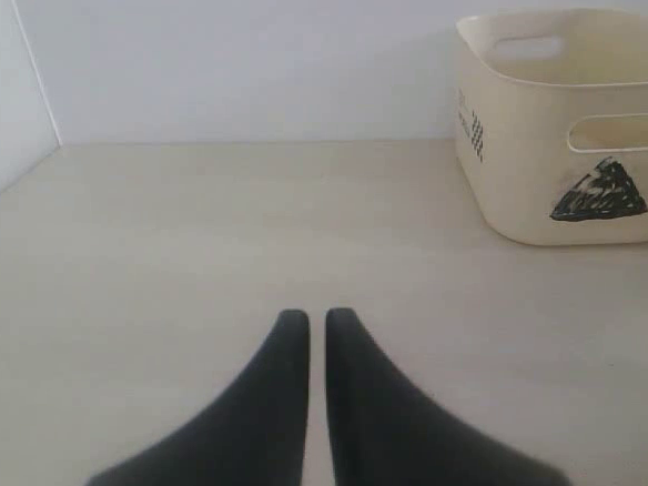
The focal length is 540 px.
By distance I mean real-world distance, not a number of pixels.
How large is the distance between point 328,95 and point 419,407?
59.3 cm

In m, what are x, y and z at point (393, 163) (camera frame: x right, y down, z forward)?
(0.078, -0.089, 0.609)

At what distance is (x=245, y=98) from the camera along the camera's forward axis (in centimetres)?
64.6

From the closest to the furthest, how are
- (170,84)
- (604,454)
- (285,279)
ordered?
1. (604,454)
2. (285,279)
3. (170,84)

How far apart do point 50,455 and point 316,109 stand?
459 millimetres

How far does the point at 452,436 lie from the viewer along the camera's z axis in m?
0.068

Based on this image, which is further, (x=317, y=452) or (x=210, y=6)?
(x=210, y=6)

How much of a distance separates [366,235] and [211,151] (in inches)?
10.66

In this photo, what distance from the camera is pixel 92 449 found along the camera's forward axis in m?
0.316

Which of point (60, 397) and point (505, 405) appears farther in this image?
point (60, 397)

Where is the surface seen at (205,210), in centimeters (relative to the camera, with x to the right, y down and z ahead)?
(-11.8, -3.3, 54.2)

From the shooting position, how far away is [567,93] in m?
0.366

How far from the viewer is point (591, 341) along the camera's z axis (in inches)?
14.44

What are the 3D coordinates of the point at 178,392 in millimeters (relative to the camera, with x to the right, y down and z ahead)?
(-92, 94, 348)

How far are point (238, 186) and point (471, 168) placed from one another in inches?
9.43

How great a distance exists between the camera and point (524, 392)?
0.334m

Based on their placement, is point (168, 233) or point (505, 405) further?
point (168, 233)

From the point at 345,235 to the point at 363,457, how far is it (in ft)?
1.401

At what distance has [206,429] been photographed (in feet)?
0.229

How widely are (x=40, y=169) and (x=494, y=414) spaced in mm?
571

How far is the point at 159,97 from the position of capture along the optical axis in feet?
2.149

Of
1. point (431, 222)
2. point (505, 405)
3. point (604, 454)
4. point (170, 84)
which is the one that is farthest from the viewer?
point (170, 84)

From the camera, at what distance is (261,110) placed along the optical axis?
654mm
